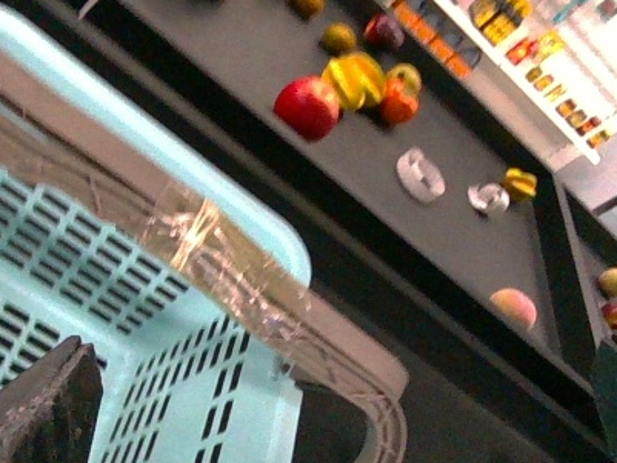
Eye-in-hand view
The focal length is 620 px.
which nearer point [108, 209] or point [297, 385] = Point [108, 209]
camera depth of point [368, 71] = 45 inches
nearest to cam (point [16, 273]|point [294, 414]) = Point [294, 414]
point [396, 388] camera depth = 10 inches
depth of point [277, 428] = 13 inches
